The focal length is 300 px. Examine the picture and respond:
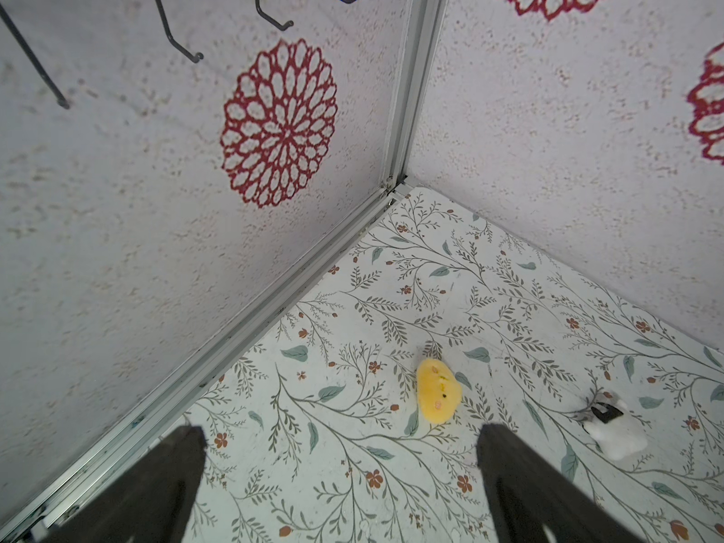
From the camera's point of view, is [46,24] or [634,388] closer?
[46,24]

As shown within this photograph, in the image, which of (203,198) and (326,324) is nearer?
(203,198)

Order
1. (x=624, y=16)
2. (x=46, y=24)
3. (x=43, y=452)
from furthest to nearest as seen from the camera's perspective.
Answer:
1. (x=624, y=16)
2. (x=43, y=452)
3. (x=46, y=24)

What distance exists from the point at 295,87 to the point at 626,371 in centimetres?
49.8

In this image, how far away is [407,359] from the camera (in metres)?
0.373

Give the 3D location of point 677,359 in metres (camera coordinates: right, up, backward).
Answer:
(0.396, -0.103, -0.402)

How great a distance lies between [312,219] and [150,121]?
268mm

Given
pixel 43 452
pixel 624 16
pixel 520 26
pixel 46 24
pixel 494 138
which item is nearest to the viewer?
pixel 46 24

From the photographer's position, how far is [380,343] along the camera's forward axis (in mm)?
381

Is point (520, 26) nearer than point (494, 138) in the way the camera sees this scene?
Yes

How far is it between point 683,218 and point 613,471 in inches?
11.38

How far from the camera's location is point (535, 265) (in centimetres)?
46.9

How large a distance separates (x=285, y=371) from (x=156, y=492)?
0.957 feet

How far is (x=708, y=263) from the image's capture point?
15.52 inches

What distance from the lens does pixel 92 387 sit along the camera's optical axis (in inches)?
11.82

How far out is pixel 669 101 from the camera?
0.338 metres

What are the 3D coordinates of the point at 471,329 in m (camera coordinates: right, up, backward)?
(0.141, -0.071, -0.401)

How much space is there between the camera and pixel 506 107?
43.2 centimetres

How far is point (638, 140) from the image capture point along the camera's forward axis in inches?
14.52

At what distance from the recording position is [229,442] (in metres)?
0.309

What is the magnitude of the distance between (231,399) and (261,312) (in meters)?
0.127

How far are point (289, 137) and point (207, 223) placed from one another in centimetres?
13.0

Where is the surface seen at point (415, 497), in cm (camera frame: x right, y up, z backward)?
(5.1, -20.5, -29.8)
